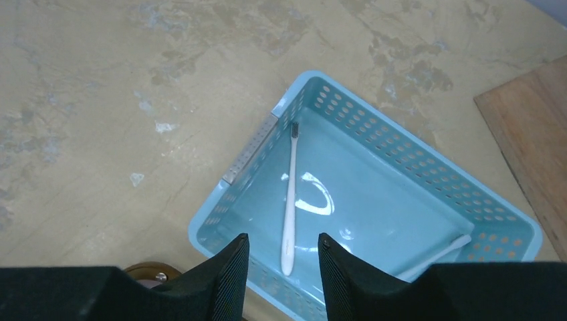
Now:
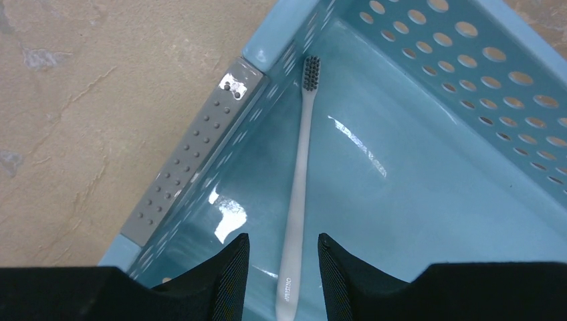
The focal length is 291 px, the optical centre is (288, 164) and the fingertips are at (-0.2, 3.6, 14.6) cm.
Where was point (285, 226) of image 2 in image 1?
[284, 208]
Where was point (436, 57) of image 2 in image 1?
[357, 126]
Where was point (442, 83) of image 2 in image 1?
[364, 138]
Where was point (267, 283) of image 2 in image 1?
[275, 247]
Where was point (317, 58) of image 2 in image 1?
[298, 122]
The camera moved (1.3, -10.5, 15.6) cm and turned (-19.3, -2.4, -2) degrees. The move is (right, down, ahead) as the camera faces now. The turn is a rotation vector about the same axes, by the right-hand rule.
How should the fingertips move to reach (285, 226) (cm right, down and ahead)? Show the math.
Match in image 1: (284, 208)
Lens distortion: small
Corrected for the turn = (284, 208) rotated by (19.3, 2.4, 2) degrees = (297, 109)
Shift in y = 109 - 226 = -117 px
Pixels from centre = 109 - 164 = -55 px
Depth = (focal length * move down - pixels from centre * move ahead) / shift = (291 * (-10.5) - (-55) * 15.6) / (-117) = (-3055.5 - (-858)) / (-117) = -2197.5 / (-117) = 18.8 cm
Right of the camera = (x - centre x) * depth / focal length = (285 - 288) * 18.8 / 291 = -0.2 cm
Down from the camera = (y - centre y) * depth / focal length = (226 - 164) * 18.8 / 291 = 4.0 cm
From the fingertips = (right, down, depth) - fingertips = (-0.2, 4.0, 18.8) - (-0.2, 3.6, 14.6) = (0.0, 0.4, 4.2) cm
Would closing now pinch that exact spot? no
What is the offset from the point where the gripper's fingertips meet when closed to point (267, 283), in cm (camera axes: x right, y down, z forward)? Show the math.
Match in image 1: (275, 247)
Lens distortion: small
Corrected for the turn = (275, 247) rotated by (19.3, 2.4, 2) degrees = (286, 147)
Shift in y = 147 - 283 = -136 px
Pixels from centre = 147 - 164 = -17 px
Depth = (focal length * move down - pixels from centre * move ahead) / shift = (291 * (-10.5) - (-17) * 15.6) / (-136) = (-3055.5 - (-265.2)) / (-136) = -2790.3 / (-136) = 20.5 cm
Right of the camera = (x - centre x) * depth / focal length = (267 - 288) * 20.5 / 291 = -1.5 cm
Down from the camera = (y - centre y) * depth / focal length = (283 - 164) * 20.5 / 291 = 8.4 cm
From the fingertips = (right, down, depth) - fingertips = (-1.5, 8.4, 20.5) - (-0.2, 3.6, 14.6) = (-1.3, 4.8, 5.9) cm
Would closing now pinch that exact spot? no
